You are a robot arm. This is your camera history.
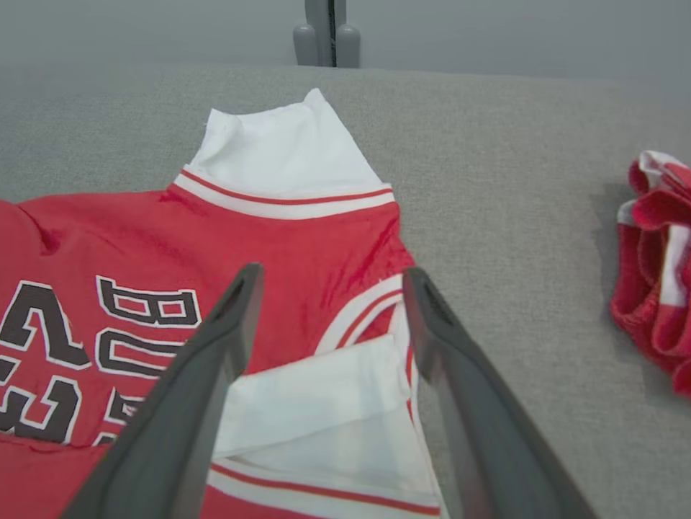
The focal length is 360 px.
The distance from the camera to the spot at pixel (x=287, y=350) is 8.0 inches.
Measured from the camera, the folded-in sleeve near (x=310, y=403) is 7.2 inches away.
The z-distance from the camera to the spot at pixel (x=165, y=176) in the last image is 10.5 inches.
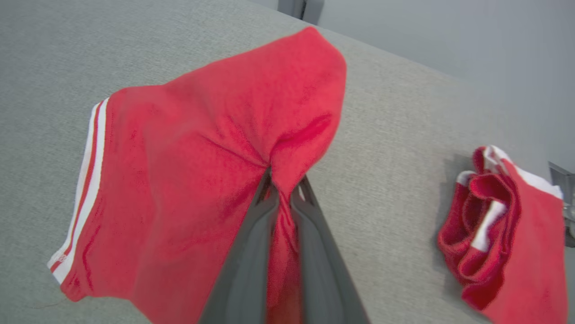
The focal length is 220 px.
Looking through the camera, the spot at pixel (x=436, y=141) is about 9.7 inches away.
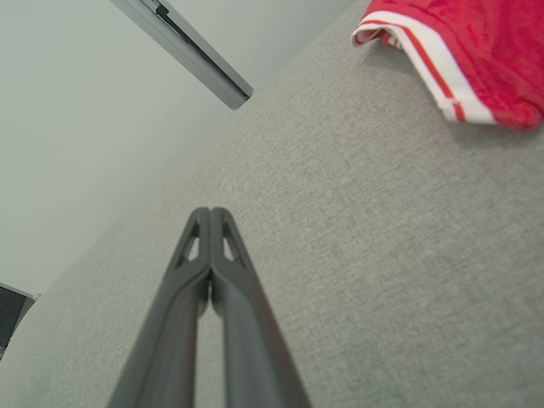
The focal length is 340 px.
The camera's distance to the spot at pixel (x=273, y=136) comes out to 11.9 inches.
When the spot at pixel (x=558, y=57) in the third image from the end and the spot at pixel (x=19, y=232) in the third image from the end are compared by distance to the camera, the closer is the spot at pixel (x=19, y=232) in the third image from the end.
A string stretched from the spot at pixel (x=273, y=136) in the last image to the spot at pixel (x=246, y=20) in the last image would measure 15.9 inches.
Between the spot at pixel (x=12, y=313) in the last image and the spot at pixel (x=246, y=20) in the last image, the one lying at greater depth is the spot at pixel (x=12, y=313) in the last image.
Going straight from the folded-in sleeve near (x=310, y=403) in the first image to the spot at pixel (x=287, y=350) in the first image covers 1.4 inches.
